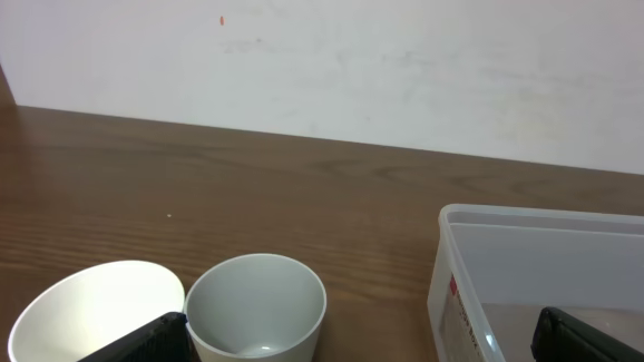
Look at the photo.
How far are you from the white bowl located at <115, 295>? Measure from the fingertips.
approx. 19.1cm
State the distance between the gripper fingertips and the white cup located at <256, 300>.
approx. 16.9cm
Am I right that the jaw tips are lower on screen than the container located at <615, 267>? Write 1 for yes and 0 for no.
1
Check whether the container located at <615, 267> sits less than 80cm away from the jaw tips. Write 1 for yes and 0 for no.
1
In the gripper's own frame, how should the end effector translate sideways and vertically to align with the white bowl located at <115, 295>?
14.5cm to the left, 7.6cm down
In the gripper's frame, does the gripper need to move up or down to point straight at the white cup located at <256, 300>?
down
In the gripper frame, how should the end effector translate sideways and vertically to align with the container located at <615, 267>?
24.5cm to the right, 13.2cm down
